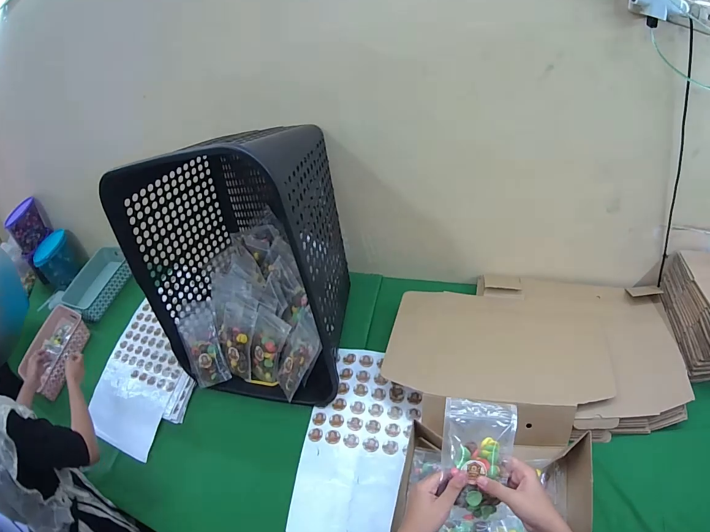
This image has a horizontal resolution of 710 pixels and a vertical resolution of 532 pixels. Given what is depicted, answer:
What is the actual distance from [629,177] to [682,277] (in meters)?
0.332

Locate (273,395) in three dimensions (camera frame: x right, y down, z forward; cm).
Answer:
(-19.6, 29.1, 81.4)

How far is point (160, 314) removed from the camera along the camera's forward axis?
0.797 m

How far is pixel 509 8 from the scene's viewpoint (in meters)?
0.557

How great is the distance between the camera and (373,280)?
104.4cm

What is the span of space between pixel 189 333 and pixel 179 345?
0.144 ft

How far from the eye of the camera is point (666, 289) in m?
0.757

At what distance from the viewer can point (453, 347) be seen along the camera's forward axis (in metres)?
0.766

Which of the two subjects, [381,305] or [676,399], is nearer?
[676,399]

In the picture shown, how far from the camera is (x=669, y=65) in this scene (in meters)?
0.436

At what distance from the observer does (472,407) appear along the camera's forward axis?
0.456 m

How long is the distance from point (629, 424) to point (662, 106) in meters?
0.683

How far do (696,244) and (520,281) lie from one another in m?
0.528

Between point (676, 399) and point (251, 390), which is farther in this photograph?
point (251, 390)

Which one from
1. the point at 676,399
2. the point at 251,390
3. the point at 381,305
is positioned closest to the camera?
the point at 676,399

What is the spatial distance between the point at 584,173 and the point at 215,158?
35.15 inches

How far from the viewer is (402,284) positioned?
105.7 cm

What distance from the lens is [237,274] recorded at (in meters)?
0.899

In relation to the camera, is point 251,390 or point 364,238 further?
point 364,238

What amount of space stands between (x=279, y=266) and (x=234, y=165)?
0.930 ft

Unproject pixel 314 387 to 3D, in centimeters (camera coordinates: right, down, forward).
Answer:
(-9.5, 25.4, 77.0)

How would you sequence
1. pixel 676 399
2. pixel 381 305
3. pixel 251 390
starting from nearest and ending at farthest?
1. pixel 676 399
2. pixel 251 390
3. pixel 381 305

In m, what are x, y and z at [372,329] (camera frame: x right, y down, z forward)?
(0.040, 0.156, 0.918)
